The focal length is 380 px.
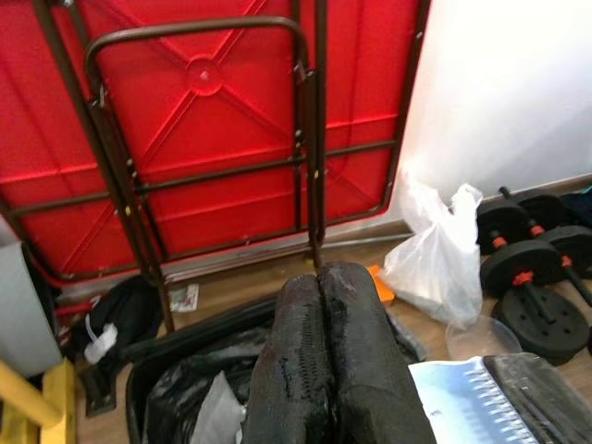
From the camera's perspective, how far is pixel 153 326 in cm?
98.4

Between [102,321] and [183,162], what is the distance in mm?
491

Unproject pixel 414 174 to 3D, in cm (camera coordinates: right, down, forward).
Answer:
(33.4, -13.8, 110.1)

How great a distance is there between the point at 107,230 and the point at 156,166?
201mm

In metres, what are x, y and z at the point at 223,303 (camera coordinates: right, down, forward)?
(-0.219, 0.232, 1.042)

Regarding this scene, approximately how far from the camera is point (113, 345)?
0.92m

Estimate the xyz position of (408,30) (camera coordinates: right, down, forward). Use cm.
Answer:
(21.4, -38.4, 74.4)

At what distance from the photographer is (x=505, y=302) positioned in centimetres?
99.1

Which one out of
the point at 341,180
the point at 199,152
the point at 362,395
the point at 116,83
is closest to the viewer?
the point at 362,395

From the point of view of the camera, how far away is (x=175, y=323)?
1002 millimetres

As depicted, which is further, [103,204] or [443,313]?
[443,313]

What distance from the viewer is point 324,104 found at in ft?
2.35

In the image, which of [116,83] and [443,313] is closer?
[116,83]

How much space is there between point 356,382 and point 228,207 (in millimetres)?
835

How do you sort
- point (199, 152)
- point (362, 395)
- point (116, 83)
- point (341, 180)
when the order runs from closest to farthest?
point (362, 395)
point (116, 83)
point (199, 152)
point (341, 180)

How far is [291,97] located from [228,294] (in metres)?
0.59

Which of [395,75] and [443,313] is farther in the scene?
[443,313]

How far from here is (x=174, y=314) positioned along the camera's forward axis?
3.336 feet

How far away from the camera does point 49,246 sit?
80.0 centimetres

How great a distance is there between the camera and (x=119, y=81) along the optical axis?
2.060ft

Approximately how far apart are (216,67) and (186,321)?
2.177 ft

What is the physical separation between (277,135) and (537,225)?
2.856 ft

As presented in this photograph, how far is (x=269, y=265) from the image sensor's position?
44.60 inches
